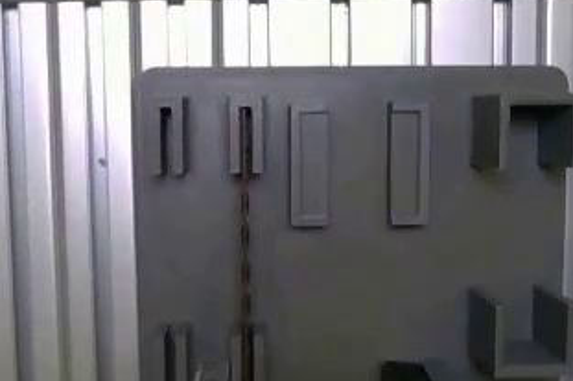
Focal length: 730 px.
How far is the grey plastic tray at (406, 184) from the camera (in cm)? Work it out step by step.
Actual size ≈ 20.5 cm
Opposite edges: (139, 284), (559, 284)
Apparent size = 559 − 139 = 420 px
Depth = focal length × actual size ÷ apparent size = 730 × 20.5 ÷ 420 = 35.6 cm
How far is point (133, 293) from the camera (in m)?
0.36
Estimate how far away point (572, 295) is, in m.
0.37
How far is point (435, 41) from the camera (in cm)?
35.2
